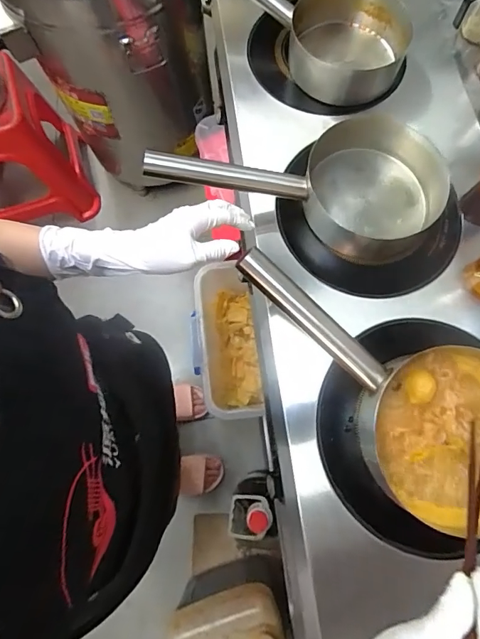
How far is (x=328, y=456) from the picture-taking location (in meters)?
0.576

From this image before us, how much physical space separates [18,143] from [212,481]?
3.625 feet

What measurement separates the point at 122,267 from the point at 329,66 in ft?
1.598

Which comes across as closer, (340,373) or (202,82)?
(340,373)

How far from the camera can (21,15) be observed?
833 mm

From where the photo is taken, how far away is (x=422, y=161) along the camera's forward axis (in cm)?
59.2

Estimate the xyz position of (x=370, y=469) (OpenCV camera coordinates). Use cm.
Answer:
(16.5, 18.2, 56.0)

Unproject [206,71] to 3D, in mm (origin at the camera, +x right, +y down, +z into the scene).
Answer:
(-100, -750, 1207)

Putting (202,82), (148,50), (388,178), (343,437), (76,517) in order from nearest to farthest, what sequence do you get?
1. (76,517)
2. (343,437)
3. (388,178)
4. (148,50)
5. (202,82)

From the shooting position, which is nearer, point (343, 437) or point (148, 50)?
point (343, 437)

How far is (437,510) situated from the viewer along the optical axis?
0.532m

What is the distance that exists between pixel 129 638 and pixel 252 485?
0.560 m

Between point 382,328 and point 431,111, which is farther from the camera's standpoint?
point 431,111

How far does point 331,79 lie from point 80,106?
0.718m

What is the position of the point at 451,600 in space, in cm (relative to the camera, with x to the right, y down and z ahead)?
(14.6, 19.0, 31.9)

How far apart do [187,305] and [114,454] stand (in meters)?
1.104

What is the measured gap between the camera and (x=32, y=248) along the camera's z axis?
1.432 ft

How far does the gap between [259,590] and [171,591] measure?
35.9 centimetres

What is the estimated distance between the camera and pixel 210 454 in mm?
1338

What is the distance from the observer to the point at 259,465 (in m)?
1.309

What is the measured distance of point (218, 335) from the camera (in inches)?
40.81

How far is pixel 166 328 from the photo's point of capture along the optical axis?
151.9 centimetres

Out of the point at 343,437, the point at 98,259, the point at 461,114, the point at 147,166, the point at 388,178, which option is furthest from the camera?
the point at 461,114
